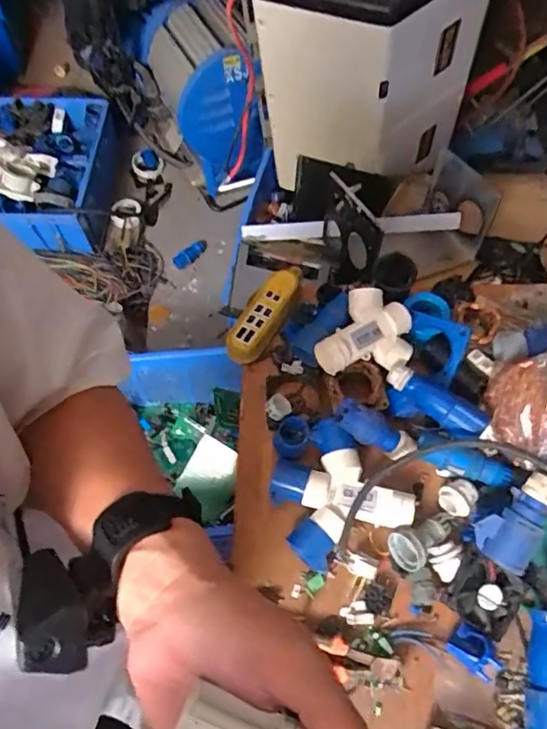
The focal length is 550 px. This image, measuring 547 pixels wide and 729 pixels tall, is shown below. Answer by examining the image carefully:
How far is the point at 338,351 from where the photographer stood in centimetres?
76.4

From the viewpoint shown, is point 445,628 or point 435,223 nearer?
point 445,628

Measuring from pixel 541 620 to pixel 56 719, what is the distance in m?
0.525

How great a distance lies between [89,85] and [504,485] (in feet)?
7.294

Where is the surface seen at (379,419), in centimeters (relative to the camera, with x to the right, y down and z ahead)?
(14.6, 7.5, 75.8)

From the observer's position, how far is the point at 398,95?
46.10 inches

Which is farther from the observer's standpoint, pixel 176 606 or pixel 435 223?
pixel 435 223

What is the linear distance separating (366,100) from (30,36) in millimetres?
1733

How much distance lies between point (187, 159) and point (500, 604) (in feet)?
5.378

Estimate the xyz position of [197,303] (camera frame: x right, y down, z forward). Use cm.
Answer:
(-24.3, -19.5, 176.0)

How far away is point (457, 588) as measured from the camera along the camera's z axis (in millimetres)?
683

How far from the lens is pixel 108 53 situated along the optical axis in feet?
5.244

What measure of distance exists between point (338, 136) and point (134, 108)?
79.9 cm

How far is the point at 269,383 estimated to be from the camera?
0.840 m

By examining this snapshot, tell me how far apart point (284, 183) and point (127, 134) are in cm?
78.2

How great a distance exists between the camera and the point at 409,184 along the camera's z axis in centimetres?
131.3

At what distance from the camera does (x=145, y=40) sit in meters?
1.596

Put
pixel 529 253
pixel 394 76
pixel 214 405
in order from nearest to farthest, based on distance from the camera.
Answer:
pixel 394 76 → pixel 529 253 → pixel 214 405

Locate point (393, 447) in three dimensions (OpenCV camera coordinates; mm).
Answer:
(166, 115, 763)

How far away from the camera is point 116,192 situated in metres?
2.028

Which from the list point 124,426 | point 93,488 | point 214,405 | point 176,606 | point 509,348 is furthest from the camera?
point 214,405

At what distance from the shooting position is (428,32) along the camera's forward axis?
3.282ft

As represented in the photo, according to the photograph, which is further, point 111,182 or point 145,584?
point 111,182
